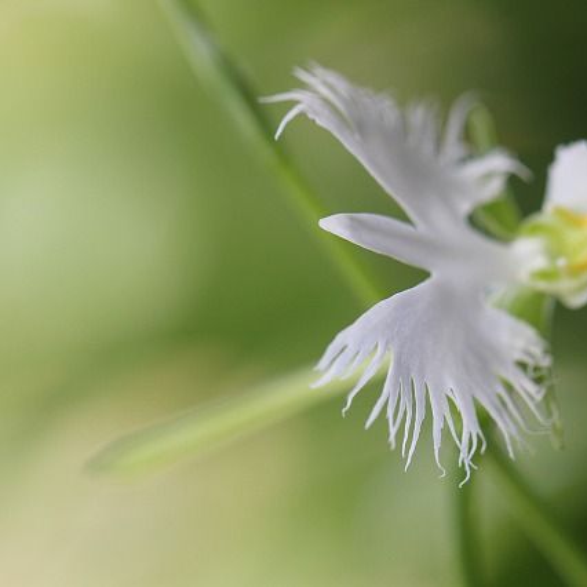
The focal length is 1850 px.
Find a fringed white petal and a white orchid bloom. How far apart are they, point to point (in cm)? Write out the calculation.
Fringed white petal: at (404, 146), depth ~ 14.5 cm
White orchid bloom: at (470, 261), depth ~ 13.7 cm
Difference in the image plane ~ 1.0 cm
Depth difference = 14.5 - 13.7 = 0.8 cm
Total distance = sqrt(difference in the image plane**2 + depth difference**2) = sqrt(1.0**2 + 0.8**2) = 1.3 cm
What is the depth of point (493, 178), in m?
0.151
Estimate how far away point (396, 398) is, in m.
0.123
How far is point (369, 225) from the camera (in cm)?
12.4
